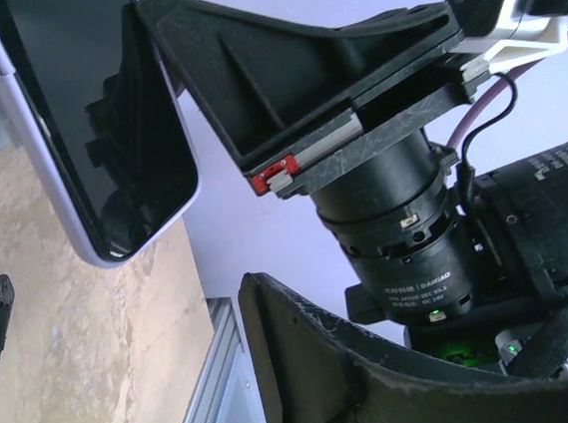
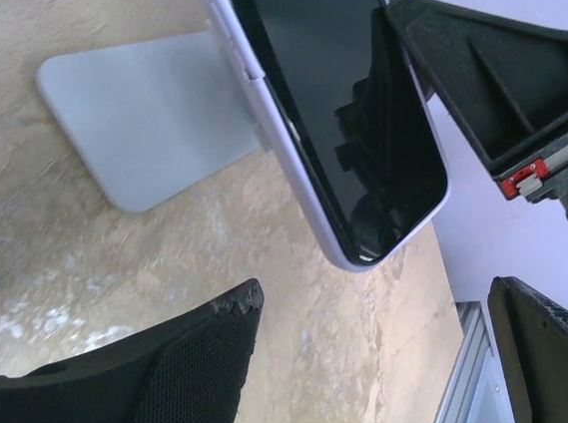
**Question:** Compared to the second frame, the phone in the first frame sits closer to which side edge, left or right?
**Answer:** left

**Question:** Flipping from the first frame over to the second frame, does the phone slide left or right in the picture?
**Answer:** right

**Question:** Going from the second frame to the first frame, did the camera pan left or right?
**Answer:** right

